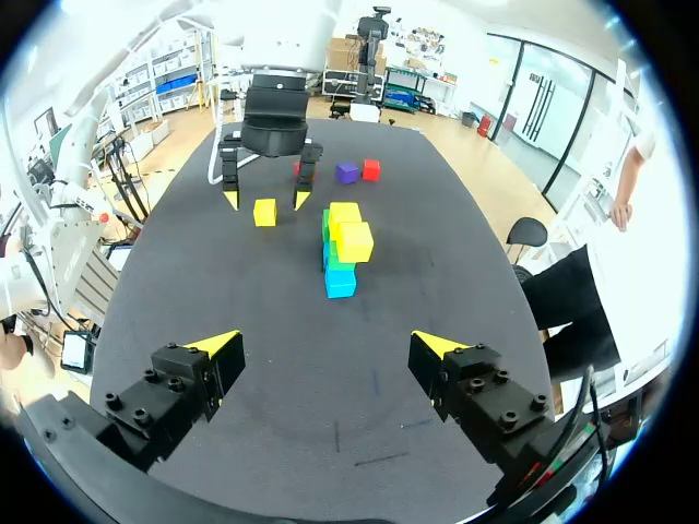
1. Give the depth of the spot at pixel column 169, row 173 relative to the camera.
About 168.8 centimeters.
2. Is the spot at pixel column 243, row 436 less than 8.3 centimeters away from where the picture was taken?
no
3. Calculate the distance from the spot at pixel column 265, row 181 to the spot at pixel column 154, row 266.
My estimate is 25.3 centimeters.
